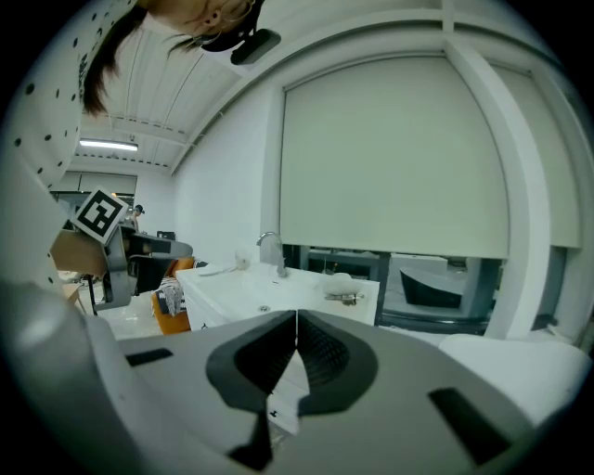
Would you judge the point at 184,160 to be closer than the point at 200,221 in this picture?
No

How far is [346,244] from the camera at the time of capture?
0.831 m

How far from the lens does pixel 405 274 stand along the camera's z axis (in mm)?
1199

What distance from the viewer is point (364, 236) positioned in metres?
0.774

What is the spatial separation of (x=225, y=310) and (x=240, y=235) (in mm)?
801

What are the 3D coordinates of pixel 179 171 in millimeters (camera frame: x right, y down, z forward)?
(-2794, -1578, 2515)

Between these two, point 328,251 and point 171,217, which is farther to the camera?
point 171,217

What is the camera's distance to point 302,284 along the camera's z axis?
706 millimetres

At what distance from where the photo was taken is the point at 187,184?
6.696 ft

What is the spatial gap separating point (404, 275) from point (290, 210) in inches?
51.20

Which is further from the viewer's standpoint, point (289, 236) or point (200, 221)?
point (200, 221)

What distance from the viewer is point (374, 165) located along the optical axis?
2.353 ft

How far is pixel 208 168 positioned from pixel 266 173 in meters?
1.131

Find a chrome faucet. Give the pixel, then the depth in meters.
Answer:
[281,270], 0.745 meters

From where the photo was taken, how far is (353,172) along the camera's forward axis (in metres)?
0.789

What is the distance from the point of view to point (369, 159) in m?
0.729

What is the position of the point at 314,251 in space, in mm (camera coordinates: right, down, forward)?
(181, 159, 1609)

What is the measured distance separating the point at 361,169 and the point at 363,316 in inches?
30.95
